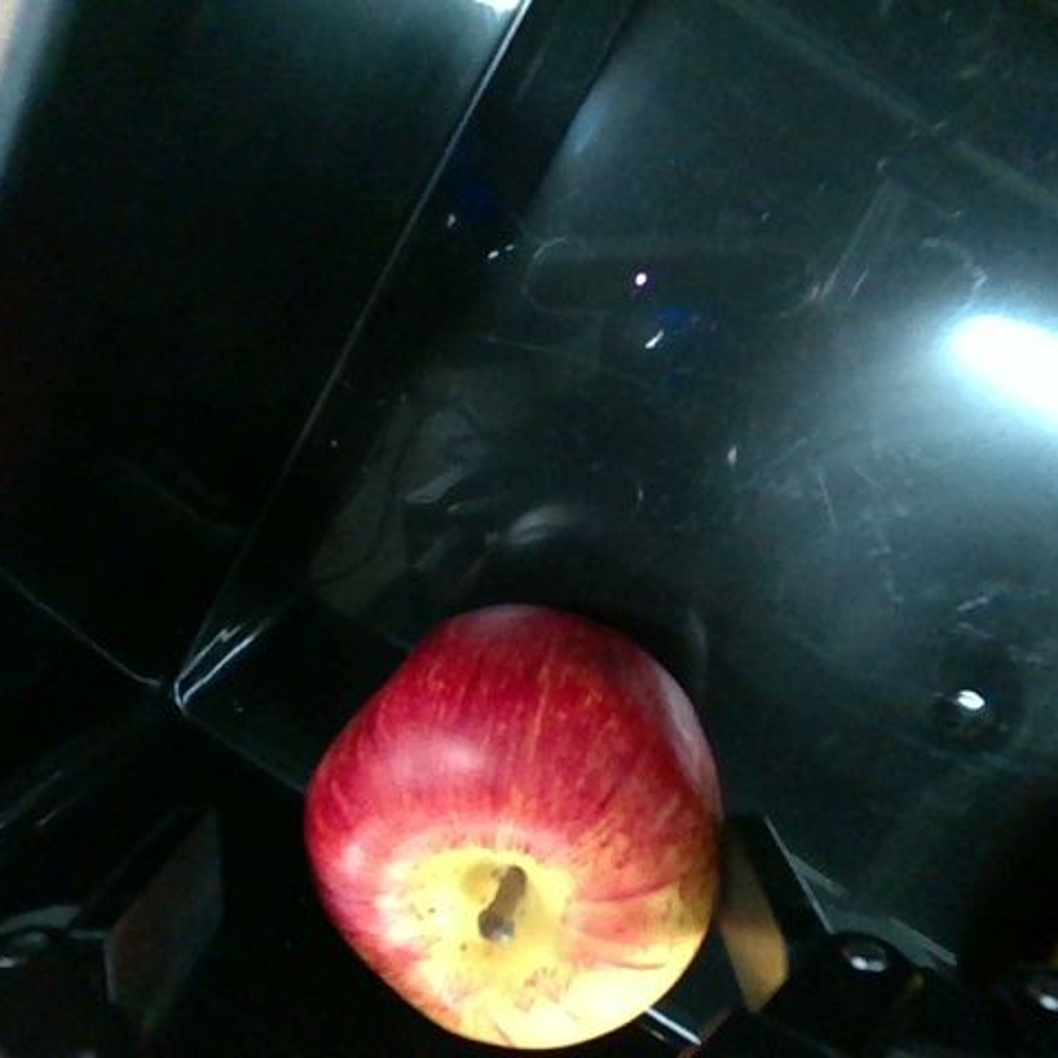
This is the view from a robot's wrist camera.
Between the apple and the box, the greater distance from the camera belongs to the box.
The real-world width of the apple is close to 6.8 cm.
